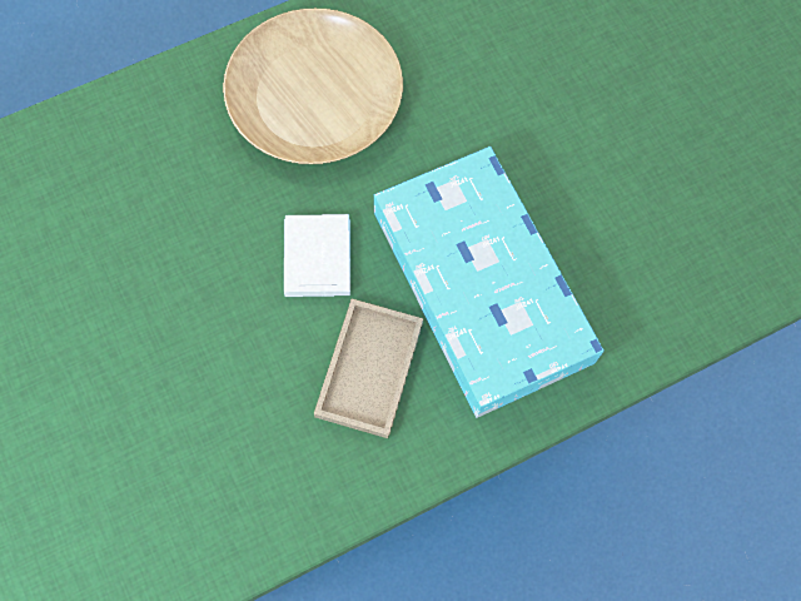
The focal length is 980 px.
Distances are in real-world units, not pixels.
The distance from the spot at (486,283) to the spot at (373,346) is 11.8 cm.
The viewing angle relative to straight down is 20°.
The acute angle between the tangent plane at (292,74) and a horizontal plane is 0°.
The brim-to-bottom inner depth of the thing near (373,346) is 0.9 cm.
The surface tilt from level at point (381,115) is 34°.
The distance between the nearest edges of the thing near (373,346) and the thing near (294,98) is 13.8 cm.
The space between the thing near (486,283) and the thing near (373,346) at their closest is 0.6 cm.
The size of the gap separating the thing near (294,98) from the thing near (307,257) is 5.0 cm.
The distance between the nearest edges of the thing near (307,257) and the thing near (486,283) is 2.5 cm.
